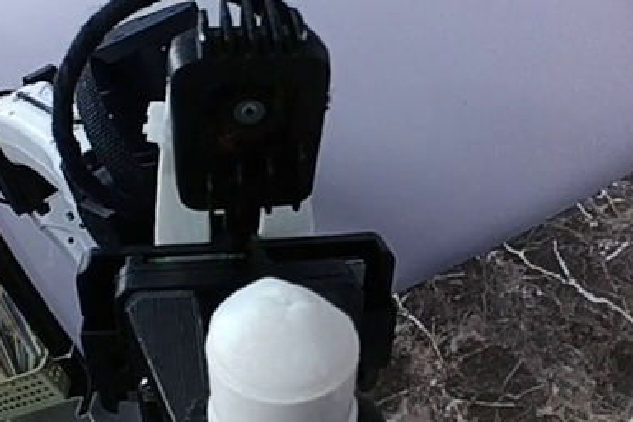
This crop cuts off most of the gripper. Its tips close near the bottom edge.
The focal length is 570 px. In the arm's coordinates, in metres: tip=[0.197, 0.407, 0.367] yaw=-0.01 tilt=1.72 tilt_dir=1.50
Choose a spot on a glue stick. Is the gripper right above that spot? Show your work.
Glue stick: at (282, 345)
Where the gripper would land: below the image
Gap right in the image ~ 0.013 m
Gap up in the image ~ -0.017 m (as if seen from straight overhead; perspective puts the point's pixel above the landing spot)
Image right, in the arm's axes = (cos(yaw), sin(yaw)) = (cos(-0.01), sin(-0.01)) = (1.000, -0.010)
Image up, in the arm's axes = (-sin(yaw), cos(yaw)) = (0.010, 1.000)
Move = gap right * image right + gap up * image up = 0.013 * (1.000, -0.010) + (-0.017) * (0.010, 1.000) = (0.013, -0.017) m
New position = tip + move = (0.197, 0.407) + (0.013, -0.017) = (0.210, 0.390) m
Length of the move = sqrt(0.013**2 + (-0.017)**2) = 0.021 m
Lined up (within 0.02 m)? 0.021 >= 0.02, so no
